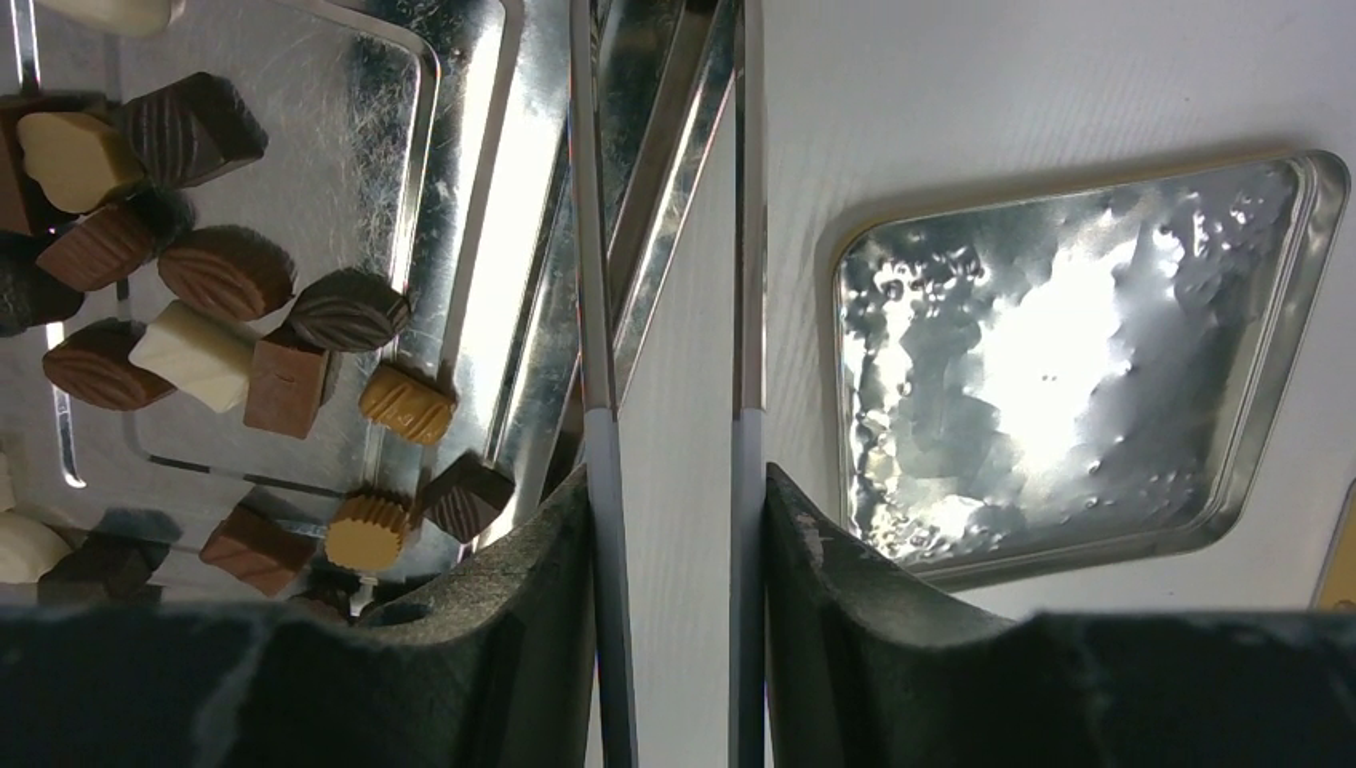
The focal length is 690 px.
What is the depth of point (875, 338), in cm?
26.2
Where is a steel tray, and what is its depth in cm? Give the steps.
Pixel: (1070, 327)
Endpoints: (842, 417), (1299, 343)
Size in pixels = √((1299 - 842)² + (417 - 343)²) = 463 px
Real size ≈ 19.2 cm
Distance from the camera = focal length × real size / size in pixels = 690 × 19.2 / 463 = 28.6 cm
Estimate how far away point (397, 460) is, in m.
0.272
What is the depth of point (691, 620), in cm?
33.3
